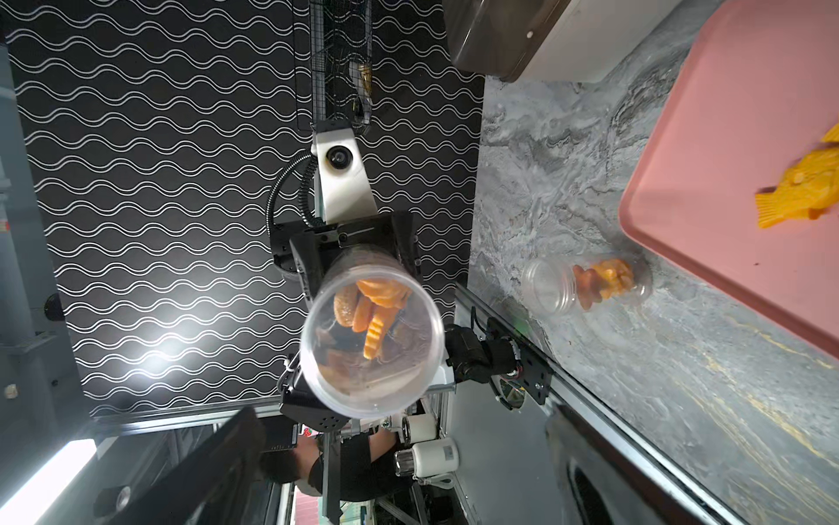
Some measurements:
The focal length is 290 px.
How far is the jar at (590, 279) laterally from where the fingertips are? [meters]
Right 0.208 m.
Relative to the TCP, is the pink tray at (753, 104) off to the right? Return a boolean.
True
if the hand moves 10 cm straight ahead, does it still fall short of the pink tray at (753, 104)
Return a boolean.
True
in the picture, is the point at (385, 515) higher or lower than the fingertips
Lower.
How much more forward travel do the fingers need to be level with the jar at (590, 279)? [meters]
0.228 m.
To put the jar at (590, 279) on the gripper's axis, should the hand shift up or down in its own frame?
Down.
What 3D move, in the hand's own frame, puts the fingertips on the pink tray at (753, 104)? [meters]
Right 0.294 m, up 0.084 m, forward 0.217 m.
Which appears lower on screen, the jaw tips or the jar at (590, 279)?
The jaw tips.
